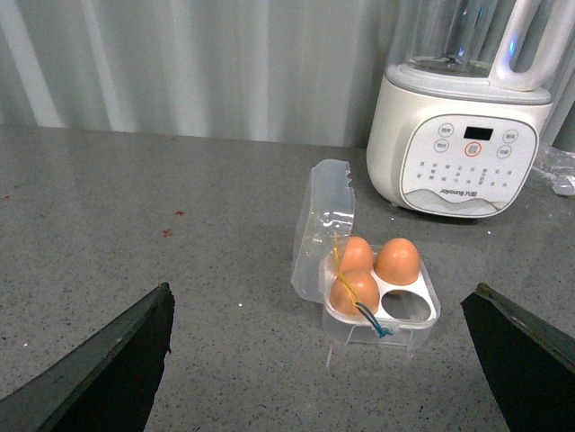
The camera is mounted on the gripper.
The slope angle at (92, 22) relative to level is 89°.
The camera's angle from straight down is 59°.
